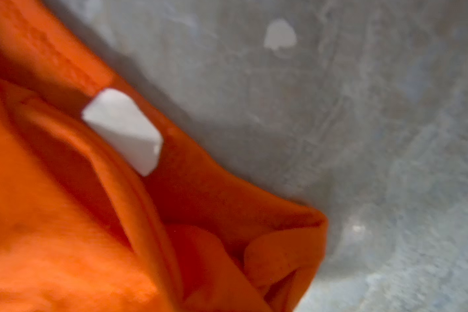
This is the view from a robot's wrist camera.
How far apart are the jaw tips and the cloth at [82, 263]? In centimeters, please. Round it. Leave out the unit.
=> 6
